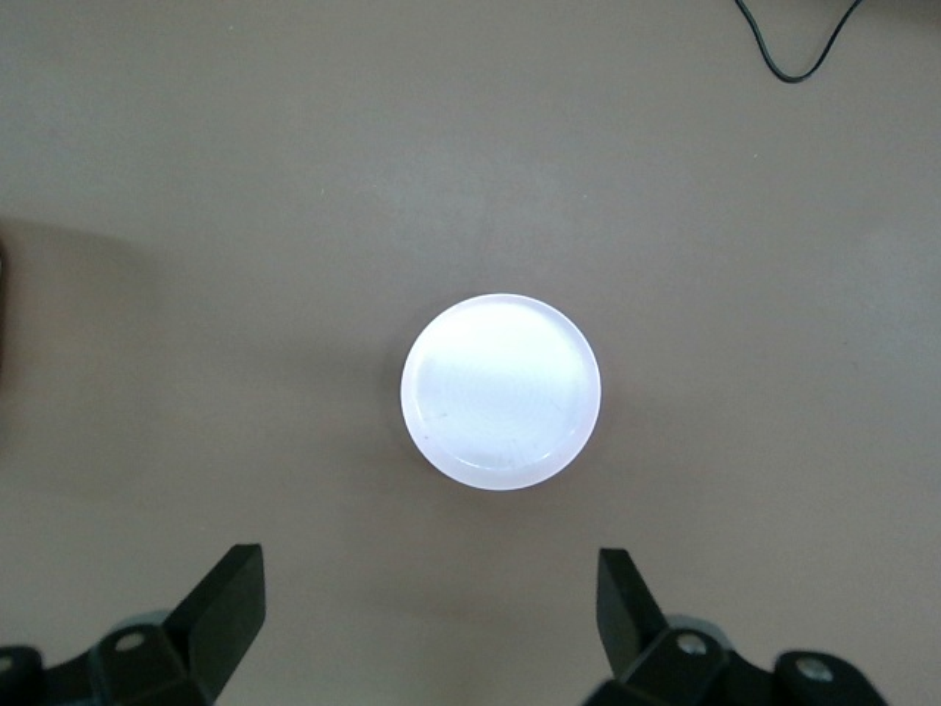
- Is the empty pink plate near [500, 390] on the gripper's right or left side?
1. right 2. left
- 1. right
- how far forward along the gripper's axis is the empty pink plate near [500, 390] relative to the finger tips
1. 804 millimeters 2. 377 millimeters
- 2. 377 millimeters
